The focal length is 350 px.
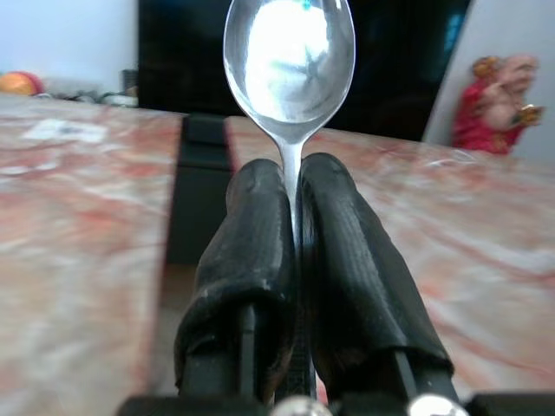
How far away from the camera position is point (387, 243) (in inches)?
2.66

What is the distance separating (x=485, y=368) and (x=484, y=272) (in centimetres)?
16.5

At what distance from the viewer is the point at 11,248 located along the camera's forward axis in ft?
0.934

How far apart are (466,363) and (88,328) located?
0.269 metres

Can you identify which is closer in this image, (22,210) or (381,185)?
(22,210)

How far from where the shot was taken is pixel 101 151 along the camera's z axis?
0.518 m

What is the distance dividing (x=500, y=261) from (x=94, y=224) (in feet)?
1.538

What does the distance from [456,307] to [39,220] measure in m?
0.399

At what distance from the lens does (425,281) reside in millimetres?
346

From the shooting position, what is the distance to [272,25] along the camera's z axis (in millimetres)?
112

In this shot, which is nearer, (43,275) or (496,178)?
(43,275)

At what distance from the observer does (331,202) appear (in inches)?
2.85

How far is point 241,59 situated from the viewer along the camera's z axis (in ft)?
0.367

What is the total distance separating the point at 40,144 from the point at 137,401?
0.558 metres

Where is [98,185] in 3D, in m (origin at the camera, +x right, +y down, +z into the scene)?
(-0.212, -0.023, 0.416)

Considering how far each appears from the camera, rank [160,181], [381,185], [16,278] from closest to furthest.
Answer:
[16,278]
[160,181]
[381,185]

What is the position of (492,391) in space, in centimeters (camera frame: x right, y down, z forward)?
(15.1, 12.9, 23.4)

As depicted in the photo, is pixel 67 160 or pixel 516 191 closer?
pixel 67 160

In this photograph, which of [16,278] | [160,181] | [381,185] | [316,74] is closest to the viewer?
[316,74]

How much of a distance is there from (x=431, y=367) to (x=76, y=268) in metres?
0.286

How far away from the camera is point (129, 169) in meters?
0.477

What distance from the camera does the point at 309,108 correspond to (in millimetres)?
113

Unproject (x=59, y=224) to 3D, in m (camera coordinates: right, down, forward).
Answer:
(-0.204, 0.020, 0.327)
